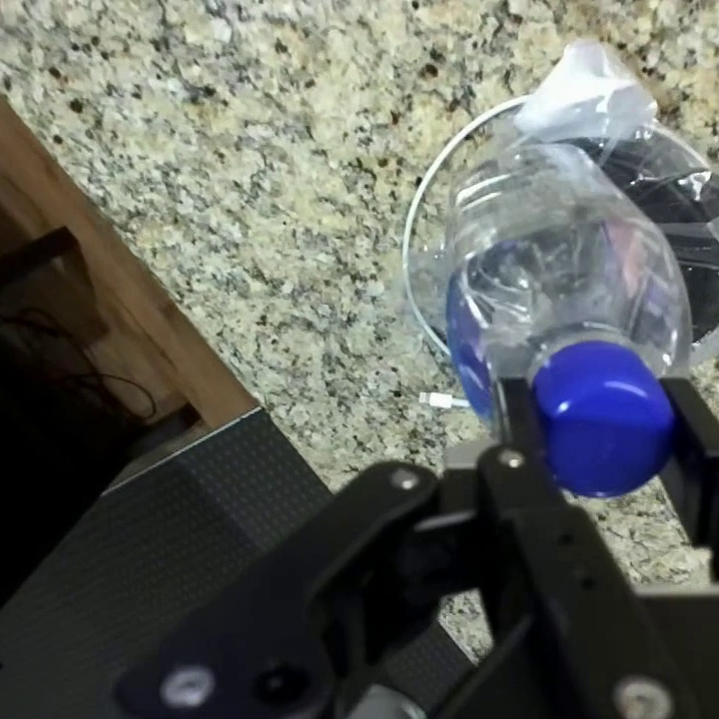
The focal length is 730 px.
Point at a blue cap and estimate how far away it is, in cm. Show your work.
Position in the image: (606, 412)
Opposite edges: (591, 341), (622, 493)
Span in pixels = √((622 - 591)² + (493 - 341)²) = 155 px
True span ≈ 3.5 cm
Depth = focal length × true span / span in pixels = 730 × 3.5 / 155 = 16.5 cm
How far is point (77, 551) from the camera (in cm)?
161.3
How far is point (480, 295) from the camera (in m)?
0.205
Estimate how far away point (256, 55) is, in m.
0.339
